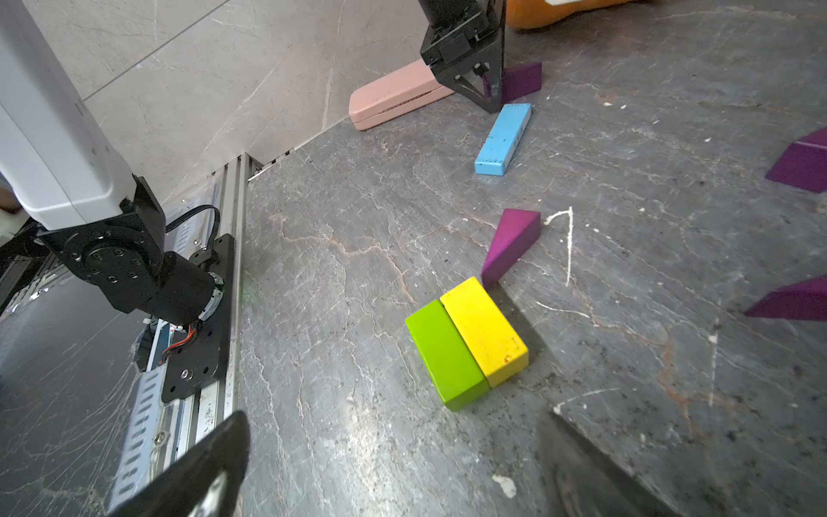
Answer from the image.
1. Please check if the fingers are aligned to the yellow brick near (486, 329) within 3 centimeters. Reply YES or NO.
NO.
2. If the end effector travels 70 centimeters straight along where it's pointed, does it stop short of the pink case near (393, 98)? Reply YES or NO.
NO.
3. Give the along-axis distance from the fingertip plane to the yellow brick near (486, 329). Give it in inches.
3 inches.
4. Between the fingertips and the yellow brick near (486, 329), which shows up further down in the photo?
The fingertips.
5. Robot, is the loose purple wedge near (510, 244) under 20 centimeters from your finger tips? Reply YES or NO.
YES.
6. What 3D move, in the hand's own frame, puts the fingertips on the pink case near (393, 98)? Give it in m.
0.01 meters left / 0.09 meters up / 0.38 meters forward.
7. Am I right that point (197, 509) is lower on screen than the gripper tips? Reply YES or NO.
YES.
